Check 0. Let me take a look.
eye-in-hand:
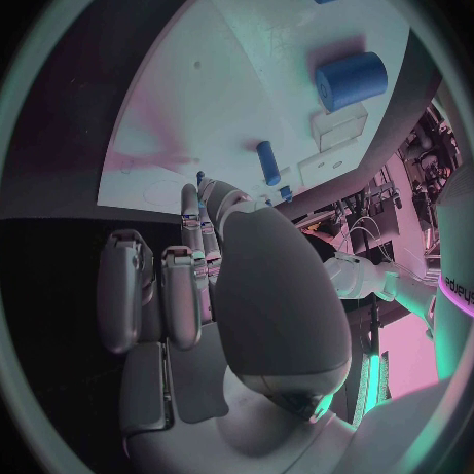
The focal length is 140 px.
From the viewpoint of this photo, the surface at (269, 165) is 13.1 cm away.
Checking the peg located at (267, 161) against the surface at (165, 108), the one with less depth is the surface at (165, 108).
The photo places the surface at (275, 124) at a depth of 12.8 cm.
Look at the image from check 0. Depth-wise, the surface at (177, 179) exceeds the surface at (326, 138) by 4.1 cm.
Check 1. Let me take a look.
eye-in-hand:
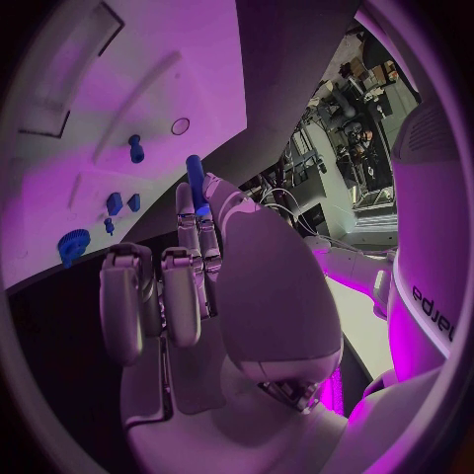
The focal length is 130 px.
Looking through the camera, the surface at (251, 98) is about 14.7 cm away.
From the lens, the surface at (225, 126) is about 17.8 cm away.
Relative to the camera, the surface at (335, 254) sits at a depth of 33.4 cm.
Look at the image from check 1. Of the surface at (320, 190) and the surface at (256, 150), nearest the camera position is the surface at (256, 150).
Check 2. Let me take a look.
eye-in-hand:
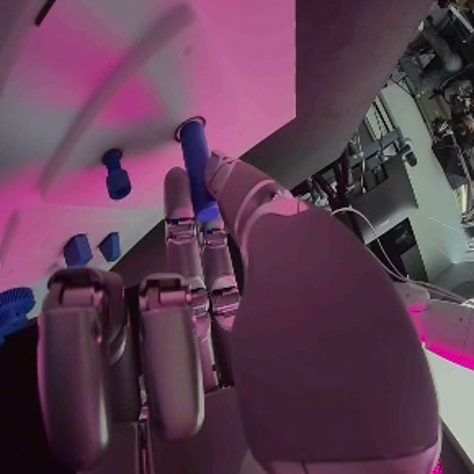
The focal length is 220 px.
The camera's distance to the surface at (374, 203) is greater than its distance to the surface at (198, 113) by 113.6 cm.
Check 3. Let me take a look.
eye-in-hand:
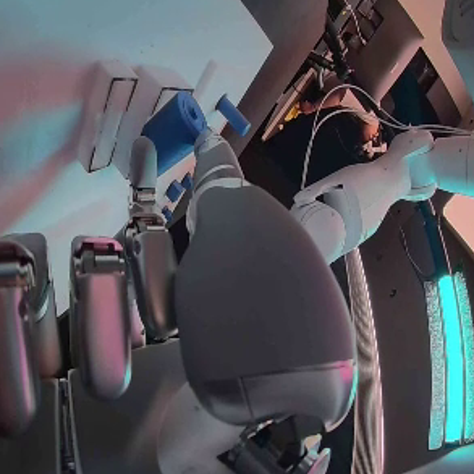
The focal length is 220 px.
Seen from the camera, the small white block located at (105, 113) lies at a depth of 9.1 cm.
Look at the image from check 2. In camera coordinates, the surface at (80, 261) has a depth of 15.1 cm.
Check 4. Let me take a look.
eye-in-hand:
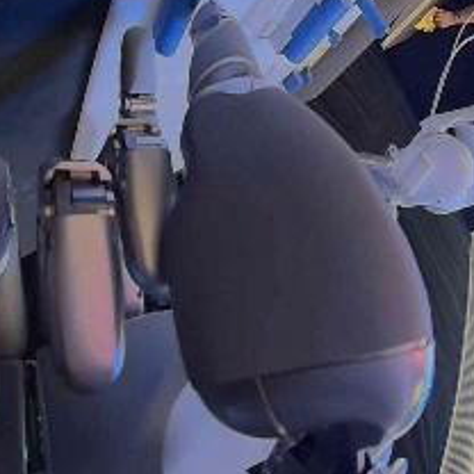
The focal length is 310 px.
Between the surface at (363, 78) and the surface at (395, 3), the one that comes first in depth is the surface at (395, 3).
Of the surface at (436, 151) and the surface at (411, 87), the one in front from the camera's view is the surface at (436, 151).
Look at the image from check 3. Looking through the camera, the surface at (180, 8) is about 9.8 cm away.
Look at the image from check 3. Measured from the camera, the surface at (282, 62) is 38.9 cm away.
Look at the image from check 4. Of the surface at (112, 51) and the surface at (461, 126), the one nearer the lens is the surface at (112, 51).
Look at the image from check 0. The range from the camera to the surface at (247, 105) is 10.4 cm.
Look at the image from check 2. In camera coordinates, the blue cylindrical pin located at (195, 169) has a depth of 13.5 cm.
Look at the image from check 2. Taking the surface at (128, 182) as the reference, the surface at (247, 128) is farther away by 8.0 cm.
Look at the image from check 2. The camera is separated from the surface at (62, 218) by 12.8 cm.
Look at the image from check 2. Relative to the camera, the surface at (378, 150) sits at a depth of 121.4 cm.
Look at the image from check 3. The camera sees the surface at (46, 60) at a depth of 5.2 cm.
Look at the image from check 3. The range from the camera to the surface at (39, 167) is 8.3 cm.
